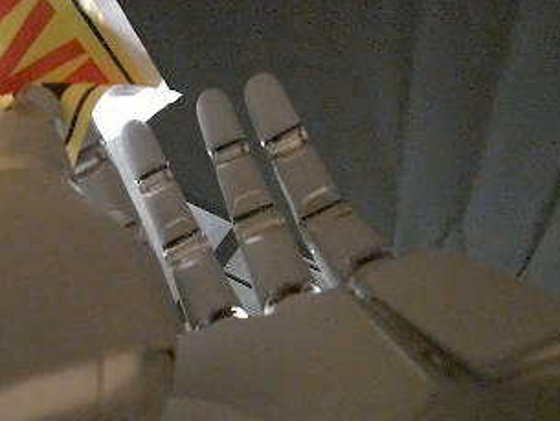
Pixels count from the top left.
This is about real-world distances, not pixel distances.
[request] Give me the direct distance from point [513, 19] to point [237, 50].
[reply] Roughly 342mm
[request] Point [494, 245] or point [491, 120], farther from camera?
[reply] Point [494, 245]
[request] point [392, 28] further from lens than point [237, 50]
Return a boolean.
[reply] False
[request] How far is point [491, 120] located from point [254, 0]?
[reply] Roughly 324mm
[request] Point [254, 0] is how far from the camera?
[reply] Roughly 594mm
